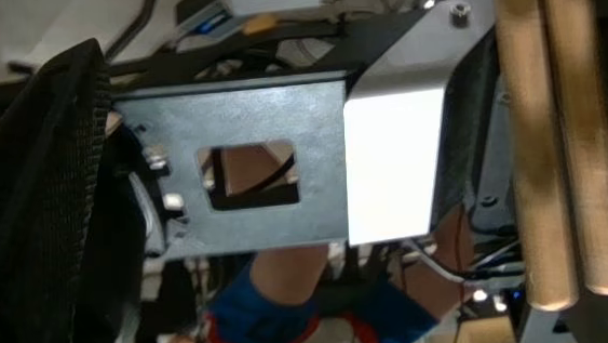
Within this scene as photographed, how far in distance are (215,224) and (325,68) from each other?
5.28 inches

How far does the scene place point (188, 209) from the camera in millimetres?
419

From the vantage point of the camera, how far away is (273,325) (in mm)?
1501

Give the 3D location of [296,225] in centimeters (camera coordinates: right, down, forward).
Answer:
(-0.5, 3.2, 43.7)

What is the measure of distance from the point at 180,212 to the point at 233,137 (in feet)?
0.234

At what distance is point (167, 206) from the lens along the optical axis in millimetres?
414

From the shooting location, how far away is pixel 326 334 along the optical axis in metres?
1.623

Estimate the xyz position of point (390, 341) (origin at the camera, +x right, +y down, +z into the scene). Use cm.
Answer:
(20.0, 39.0, 166.9)

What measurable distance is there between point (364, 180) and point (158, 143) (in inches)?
4.61

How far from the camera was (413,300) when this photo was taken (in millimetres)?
1677

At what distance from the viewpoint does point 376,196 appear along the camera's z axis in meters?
0.415

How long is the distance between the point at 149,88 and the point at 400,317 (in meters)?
1.409

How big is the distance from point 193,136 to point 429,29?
0.137 m

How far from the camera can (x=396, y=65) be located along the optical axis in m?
0.350

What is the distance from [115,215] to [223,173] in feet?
0.256

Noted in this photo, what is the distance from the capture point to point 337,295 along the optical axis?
1637 mm

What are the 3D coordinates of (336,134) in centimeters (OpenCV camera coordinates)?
(1.7, -2.0, 37.5)

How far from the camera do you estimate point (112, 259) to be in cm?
35.6
